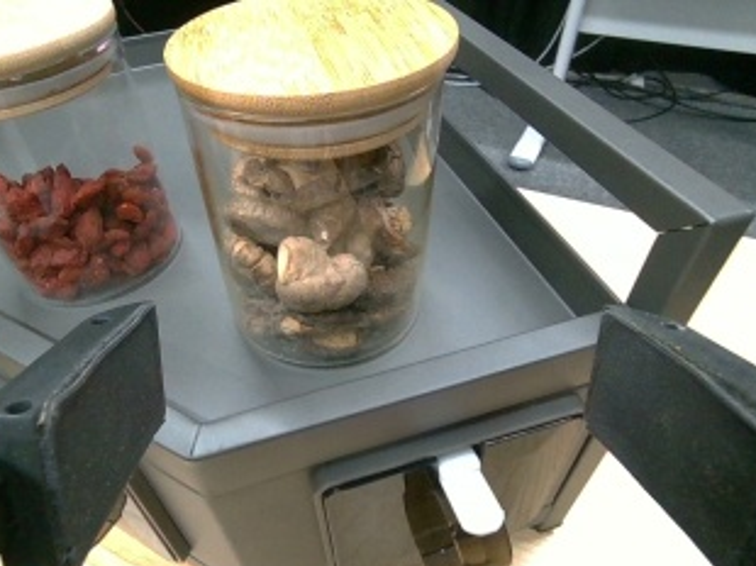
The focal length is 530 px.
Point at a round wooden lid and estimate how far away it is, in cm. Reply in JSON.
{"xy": [274, 57], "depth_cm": 11.3}
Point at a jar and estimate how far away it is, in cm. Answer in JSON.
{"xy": [8, 71], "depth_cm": 13.3}
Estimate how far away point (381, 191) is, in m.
0.125
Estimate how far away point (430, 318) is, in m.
0.176
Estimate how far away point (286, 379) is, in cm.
16.2
